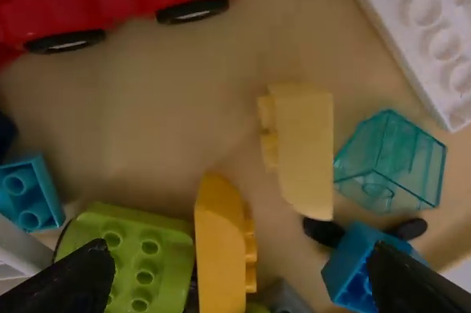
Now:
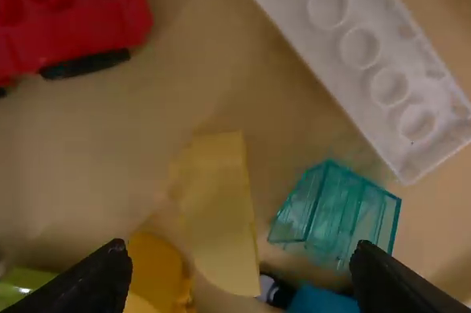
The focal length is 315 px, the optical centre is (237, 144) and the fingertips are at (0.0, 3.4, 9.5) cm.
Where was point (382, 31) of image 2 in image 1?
out of view
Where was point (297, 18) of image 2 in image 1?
out of view
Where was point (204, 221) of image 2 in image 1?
[293, 148]
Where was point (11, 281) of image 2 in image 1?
[98, 212]
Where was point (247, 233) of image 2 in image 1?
[328, 160]
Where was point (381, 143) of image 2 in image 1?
[434, 94]
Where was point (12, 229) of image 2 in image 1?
[90, 168]
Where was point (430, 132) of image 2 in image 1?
out of view
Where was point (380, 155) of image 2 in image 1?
[433, 104]
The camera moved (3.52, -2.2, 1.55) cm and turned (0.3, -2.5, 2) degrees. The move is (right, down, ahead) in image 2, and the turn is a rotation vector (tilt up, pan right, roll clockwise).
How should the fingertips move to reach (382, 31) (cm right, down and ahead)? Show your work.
In image 1: out of view, so can't triangulate
Depth ~ 9.7 cm
Right of the camera = (x - centre x) * depth / focal length = (382 - 237) * 9.7 / 315 = 4.5 cm
Down from the camera = (y - centre y) * depth / focal length = (31 - 144) * 9.7 / 315 = -3.5 cm
From the fingertips = (right, down, depth) - fingertips = (4.5, -3.5, 9.7) - (0.0, 3.4, 9.5) = (4.5, -6.9, 0.2) cm
If I closed now, would that point be between the fingertips? no
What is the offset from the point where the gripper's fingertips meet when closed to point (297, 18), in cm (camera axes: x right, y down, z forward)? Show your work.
In image 1: out of view, so can't triangulate
Depth ~ 9.7 cm
Right of the camera = (x - centre x) * depth / focal length = (297 - 237) * 9.7 / 315 = 1.8 cm
Down from the camera = (y - centre y) * depth / focal length = (18 - 144) * 9.7 / 315 = -3.9 cm
From the fingertips = (right, down, depth) - fingertips = (1.8, -3.9, 9.7) - (0.0, 3.4, 9.5) = (1.8, -7.3, 0.2) cm
If I closed now, would that point be between the fingertips? no
